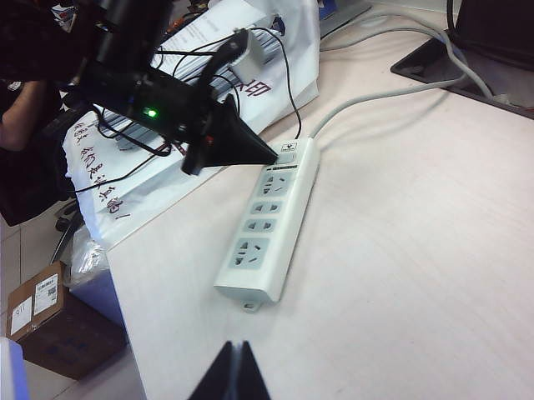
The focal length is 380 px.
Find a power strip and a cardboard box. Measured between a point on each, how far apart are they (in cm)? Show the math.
Power strip: pixel (251, 277), depth ≈ 33.2 cm
Cardboard box: pixel (63, 337), depth ≈ 116.8 cm
Difference across the image ≈ 71.5 cm
Depth difference = 116.8 − 33.2 = 83.6 cm
Straight-line distance = √(difference across the image² + depth difference²) = √(71.5² + 83.6²) = 110.0 cm
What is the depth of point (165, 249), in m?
0.452
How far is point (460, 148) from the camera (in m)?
0.390
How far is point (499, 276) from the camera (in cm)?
29.1
